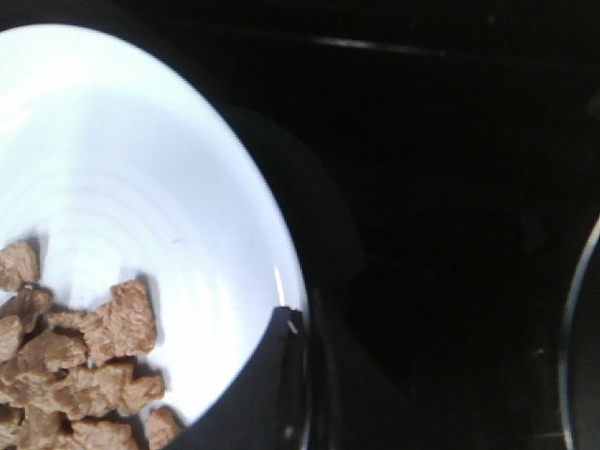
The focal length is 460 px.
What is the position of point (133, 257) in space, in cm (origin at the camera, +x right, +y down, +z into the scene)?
(-5.3, 1.4, 15.0)

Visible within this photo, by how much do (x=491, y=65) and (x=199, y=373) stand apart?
0.392 feet

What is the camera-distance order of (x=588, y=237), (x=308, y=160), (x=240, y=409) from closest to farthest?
(x=240, y=409), (x=588, y=237), (x=308, y=160)

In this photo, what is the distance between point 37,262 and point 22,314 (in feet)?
0.06

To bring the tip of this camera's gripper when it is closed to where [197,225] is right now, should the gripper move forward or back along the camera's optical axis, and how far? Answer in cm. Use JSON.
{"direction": "forward", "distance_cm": 2.2}

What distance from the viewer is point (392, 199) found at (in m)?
0.13

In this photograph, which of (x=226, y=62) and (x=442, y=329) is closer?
(x=442, y=329)

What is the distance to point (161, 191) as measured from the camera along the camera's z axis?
0.14 metres

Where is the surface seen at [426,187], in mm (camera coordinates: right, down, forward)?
(35, -7, 124)

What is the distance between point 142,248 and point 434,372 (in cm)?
9.4

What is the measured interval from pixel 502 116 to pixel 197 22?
9.9 centimetres

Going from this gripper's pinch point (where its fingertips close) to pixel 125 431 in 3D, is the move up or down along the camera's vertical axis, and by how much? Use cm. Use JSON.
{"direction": "down", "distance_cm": 3.6}

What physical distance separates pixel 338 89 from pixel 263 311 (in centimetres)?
6.7

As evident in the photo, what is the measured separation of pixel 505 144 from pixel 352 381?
75 millimetres

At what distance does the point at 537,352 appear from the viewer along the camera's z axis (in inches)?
4.43

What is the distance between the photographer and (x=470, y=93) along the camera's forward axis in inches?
4.82

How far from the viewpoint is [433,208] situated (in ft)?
0.41

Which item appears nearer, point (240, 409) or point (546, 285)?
point (240, 409)

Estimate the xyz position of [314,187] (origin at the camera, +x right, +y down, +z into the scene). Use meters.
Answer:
(0.005, -0.008, 0.135)

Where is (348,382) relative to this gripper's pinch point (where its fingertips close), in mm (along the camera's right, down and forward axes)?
(6, -4, -38)

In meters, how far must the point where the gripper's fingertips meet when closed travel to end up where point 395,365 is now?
0.03

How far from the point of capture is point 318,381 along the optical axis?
9.2cm

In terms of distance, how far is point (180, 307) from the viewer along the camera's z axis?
0.470 ft

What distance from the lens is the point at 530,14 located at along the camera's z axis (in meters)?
0.12

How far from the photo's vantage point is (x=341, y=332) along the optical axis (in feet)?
0.32

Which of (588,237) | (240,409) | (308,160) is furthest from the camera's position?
(308,160)
